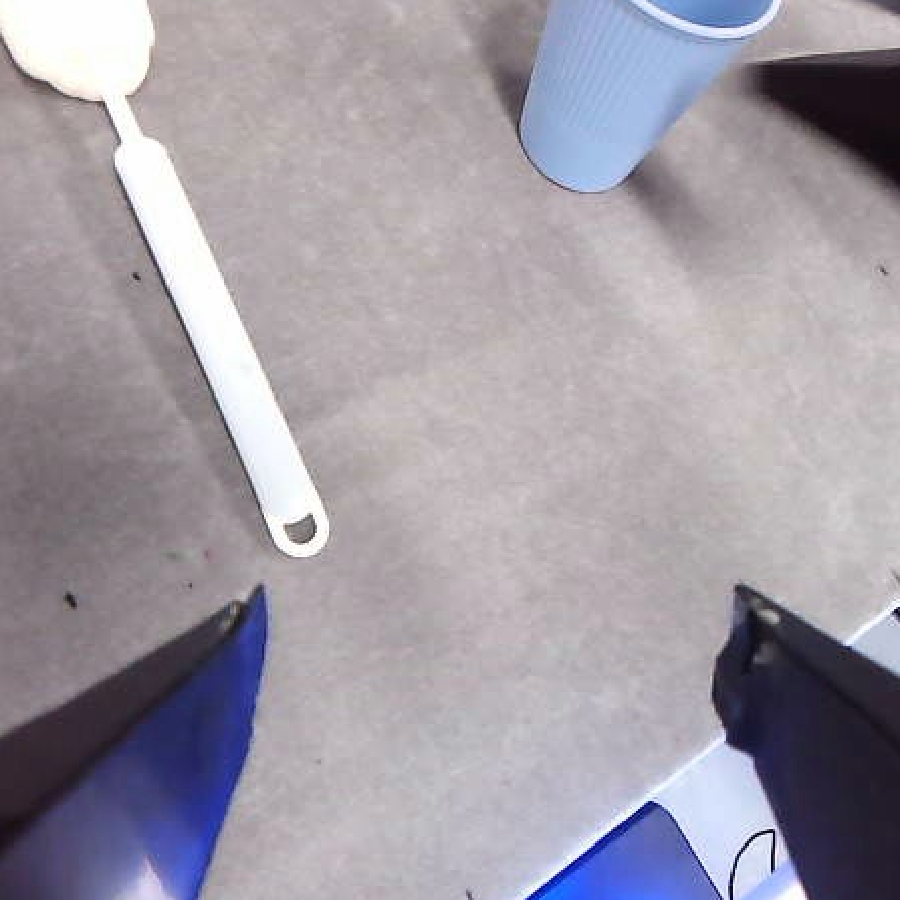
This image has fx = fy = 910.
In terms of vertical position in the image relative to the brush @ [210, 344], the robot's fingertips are further down.
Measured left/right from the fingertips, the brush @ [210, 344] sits 4.0 inches to the left.
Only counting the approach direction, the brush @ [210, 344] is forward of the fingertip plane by 7.9 inches.
